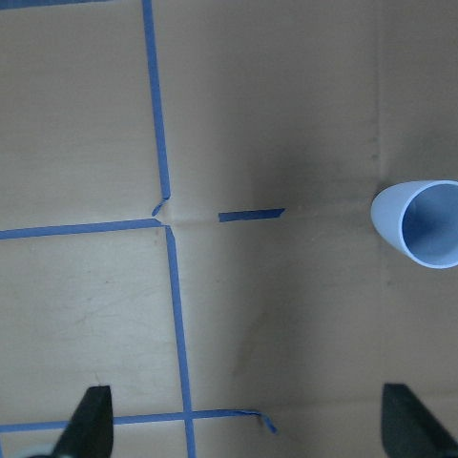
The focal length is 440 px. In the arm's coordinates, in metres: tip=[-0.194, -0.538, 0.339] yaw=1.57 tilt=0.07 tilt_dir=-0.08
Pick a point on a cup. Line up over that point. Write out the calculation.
Cup: at (432, 219)
Where the gripper would land: (228, 229)
Offset right in the image ≈ 0.215 m
Offset up in the image ≈ 0.013 m
Image right, in the arm's axes = (cos(yaw), sin(yaw)) = (cos(1.57), sin(1.57)) = (0.001, 1.000)
Image up, in the arm's axes = (-sin(yaw), cos(yaw)) = (-1.000, 0.001)
Move = offset right × image right + offset up × image up = 0.215 × (0.001, 1.000) + 0.013 × (-1.000, 0.001) = (-0.013, 0.215) m
Goal = tip + move = (-0.194, -0.538) + (-0.013, 0.215) = (-0.207, -0.323) m
Distance to move = √((-0.013)² + 0.215²) = 0.215 m
Lined up before the move (within 0.02 m)? 0.215 ≥ 0.02, so no
